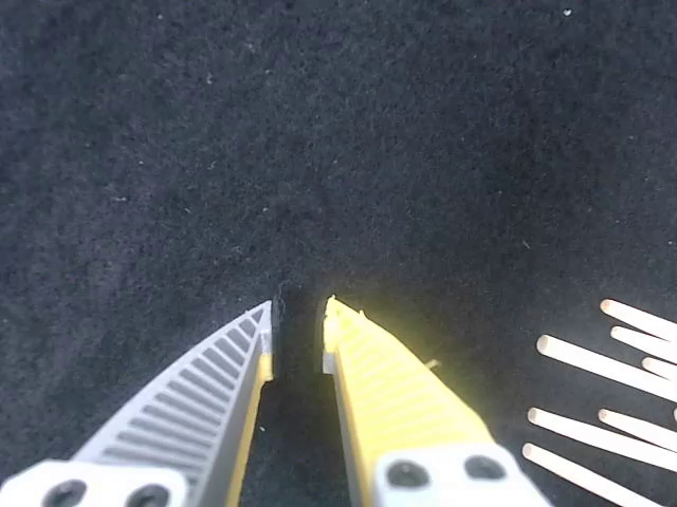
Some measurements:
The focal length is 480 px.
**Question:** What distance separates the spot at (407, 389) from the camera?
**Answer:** 0.088 meters

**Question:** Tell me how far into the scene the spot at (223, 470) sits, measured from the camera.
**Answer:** 0.084 meters

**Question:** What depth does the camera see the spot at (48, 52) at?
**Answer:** 0.118 meters

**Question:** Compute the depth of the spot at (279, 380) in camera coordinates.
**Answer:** 0.133 meters

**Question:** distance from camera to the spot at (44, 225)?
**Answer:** 0.121 meters

